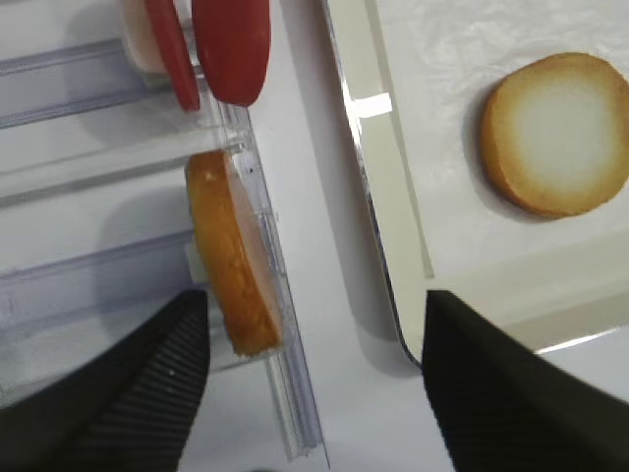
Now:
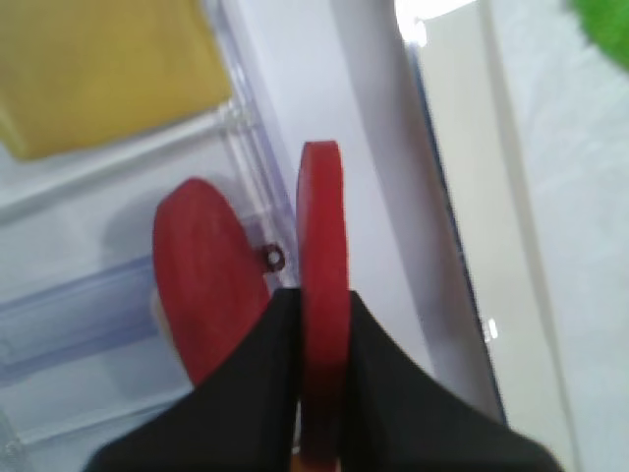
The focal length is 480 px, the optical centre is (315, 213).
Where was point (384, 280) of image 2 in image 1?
[283, 93]
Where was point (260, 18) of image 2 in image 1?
out of view
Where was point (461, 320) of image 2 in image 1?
[336, 130]
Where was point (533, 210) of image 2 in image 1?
[385, 48]
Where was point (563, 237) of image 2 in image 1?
[405, 70]
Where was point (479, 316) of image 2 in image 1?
[348, 125]
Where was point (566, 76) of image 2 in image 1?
out of view
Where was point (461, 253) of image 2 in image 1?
[337, 73]
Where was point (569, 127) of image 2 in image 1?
out of view
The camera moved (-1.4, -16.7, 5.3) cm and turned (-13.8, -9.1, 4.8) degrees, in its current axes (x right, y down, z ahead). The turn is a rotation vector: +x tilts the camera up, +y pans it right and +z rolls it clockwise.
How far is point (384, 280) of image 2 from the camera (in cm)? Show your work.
Same point in image 1: (283, 93)
Lens distortion: small
Corrected for the turn = (283, 93) rotated by (13.8, 9.1, -4.8) degrees = (344, -40)
Shift in y = -40 - 280 = -320 px
Pixels from centre = -40 - 213 = -253 px
Depth = (focal length · move down - pixels from centre · move ahead) / shift = (480 · (-16.7) - (-253) · 5.3) / (-320) = (-8016 - (-1340.9)) / (-320) = -6675.1 / (-320) = 20.9 cm
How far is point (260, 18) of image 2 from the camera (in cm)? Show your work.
Same point in image 1: out of view, so can't triangulate
Depth ≈ 18.0 cm
